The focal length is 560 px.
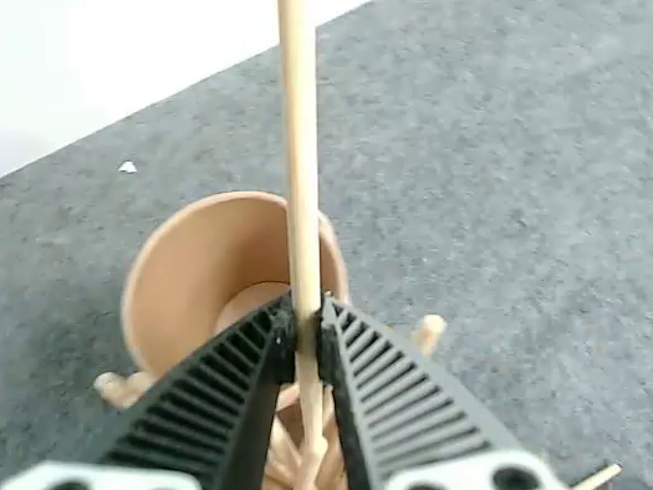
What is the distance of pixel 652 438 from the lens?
1.071 feet

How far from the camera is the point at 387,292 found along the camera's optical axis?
1.230 feet

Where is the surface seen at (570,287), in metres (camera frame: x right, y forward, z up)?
(0.158, 0.367, -0.028)

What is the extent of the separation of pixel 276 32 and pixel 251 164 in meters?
0.115

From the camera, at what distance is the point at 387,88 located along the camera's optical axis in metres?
0.443

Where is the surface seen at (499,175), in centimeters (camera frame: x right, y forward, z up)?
(12.5, 40.5, 5.0)

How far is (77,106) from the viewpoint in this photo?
41.4 centimetres

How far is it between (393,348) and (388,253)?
0.278 m

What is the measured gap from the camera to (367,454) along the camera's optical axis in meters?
0.085

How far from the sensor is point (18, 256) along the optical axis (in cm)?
40.7

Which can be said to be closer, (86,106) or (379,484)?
(379,484)

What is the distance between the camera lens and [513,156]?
41.0 centimetres

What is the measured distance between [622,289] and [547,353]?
6.8 cm

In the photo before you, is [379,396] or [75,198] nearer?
[379,396]

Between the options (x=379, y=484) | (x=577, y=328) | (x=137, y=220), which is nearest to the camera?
(x=379, y=484)

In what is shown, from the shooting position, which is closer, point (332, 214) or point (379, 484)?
point (379, 484)

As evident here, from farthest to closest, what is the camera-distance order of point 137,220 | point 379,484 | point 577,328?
point 137,220 > point 577,328 > point 379,484

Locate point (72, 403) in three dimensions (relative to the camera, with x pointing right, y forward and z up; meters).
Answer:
(-0.160, 0.359, -0.100)

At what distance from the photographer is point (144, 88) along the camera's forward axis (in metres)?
0.434

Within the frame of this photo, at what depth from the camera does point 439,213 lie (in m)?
0.396

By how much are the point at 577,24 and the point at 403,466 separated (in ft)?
1.547

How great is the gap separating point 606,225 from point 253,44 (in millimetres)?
298

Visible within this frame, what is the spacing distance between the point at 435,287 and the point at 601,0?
295mm
